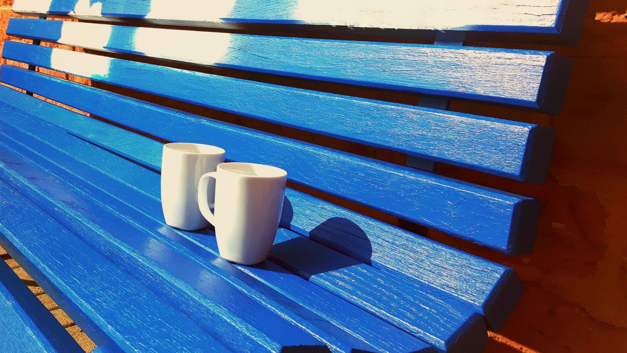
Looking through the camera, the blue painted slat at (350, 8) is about 1.5 metres away.
